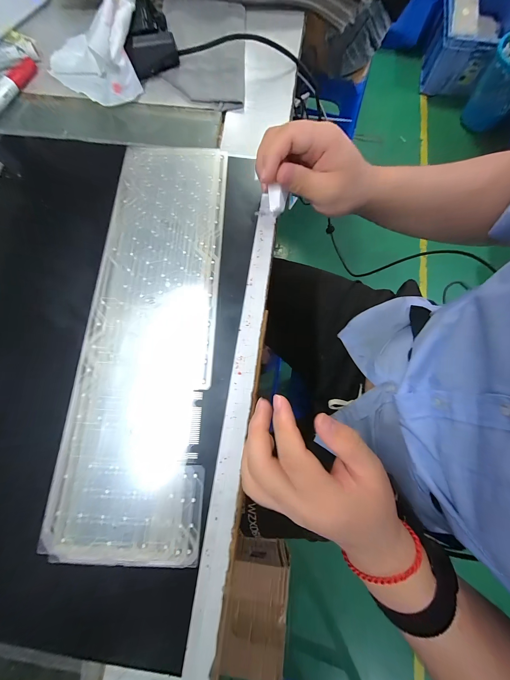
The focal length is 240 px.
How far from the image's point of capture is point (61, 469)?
0.688ft

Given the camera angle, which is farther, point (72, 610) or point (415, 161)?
point (415, 161)

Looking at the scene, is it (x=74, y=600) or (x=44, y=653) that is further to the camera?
(x=74, y=600)

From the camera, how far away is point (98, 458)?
21.1 cm

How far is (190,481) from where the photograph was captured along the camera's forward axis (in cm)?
20.6

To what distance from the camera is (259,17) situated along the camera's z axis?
343 mm

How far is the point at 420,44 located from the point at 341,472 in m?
2.716

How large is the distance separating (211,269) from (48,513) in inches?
10.30

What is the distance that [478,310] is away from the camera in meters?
0.240

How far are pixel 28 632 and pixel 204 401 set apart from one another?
8.93 inches

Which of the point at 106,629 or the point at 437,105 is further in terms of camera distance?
the point at 437,105

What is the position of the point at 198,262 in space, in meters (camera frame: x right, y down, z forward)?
(-0.060, -0.082, 0.251)

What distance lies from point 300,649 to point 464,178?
1.308m

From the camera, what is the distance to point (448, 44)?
1407 mm

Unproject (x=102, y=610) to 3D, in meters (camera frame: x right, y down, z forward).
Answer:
(-0.138, 0.245, 0.216)

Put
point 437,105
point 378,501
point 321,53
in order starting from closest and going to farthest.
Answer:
point 378,501
point 321,53
point 437,105

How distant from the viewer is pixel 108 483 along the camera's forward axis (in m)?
0.206

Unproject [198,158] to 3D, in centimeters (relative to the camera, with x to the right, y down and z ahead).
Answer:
(-6.7, -21.3, 28.1)

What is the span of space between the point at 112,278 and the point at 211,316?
0.113 m

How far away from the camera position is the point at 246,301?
24.3 cm

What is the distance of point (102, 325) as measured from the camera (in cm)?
23.8

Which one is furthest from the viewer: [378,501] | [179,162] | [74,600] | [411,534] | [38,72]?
[38,72]

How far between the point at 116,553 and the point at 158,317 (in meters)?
0.202
